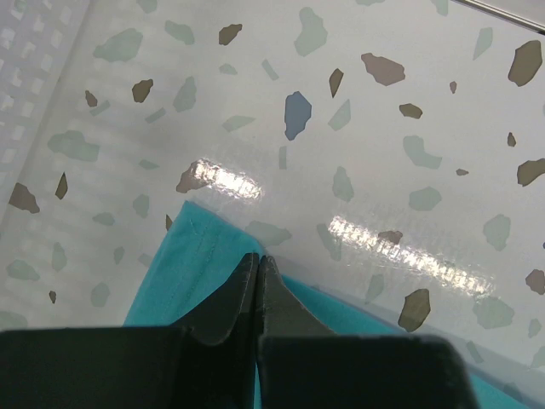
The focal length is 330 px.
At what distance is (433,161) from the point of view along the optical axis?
147 mm

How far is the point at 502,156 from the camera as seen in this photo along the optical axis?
0.476 ft

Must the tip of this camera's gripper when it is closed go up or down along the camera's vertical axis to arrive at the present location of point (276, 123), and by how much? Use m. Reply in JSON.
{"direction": "up", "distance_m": 0.062}

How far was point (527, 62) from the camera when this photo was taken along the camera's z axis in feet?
0.473

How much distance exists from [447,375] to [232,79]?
0.148 metres

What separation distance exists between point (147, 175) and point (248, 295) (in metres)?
0.089

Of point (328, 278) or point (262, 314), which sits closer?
point (262, 314)

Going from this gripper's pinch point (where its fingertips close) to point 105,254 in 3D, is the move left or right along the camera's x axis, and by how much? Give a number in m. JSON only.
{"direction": "left", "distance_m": 0.075}

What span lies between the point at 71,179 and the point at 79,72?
0.169ft

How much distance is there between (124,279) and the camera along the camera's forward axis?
158mm

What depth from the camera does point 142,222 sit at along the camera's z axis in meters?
0.157

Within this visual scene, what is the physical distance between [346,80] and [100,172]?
0.123 meters

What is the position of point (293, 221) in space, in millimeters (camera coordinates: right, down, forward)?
(7, 6, 152)

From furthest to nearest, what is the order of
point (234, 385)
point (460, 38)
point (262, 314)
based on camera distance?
point (460, 38), point (262, 314), point (234, 385)

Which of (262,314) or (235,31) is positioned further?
(235,31)

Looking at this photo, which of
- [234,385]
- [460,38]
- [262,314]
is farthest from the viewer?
[460,38]

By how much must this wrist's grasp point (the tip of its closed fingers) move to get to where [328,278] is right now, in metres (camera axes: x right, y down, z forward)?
(0.031, 0.008, 0.003)

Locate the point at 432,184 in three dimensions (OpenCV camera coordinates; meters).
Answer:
(0.069, -0.010, 0.147)

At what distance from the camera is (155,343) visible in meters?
0.033

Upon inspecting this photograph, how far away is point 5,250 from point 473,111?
231mm

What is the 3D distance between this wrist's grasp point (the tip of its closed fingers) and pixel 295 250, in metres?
0.017

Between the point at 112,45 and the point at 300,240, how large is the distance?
0.129 metres

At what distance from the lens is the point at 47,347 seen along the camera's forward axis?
0.032m

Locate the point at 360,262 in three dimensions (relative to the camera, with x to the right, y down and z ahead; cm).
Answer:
(3.7, 2.5, 15.0)

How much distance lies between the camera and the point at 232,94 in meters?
0.153

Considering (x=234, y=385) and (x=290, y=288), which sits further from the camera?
(x=290, y=288)

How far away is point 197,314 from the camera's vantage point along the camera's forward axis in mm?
82
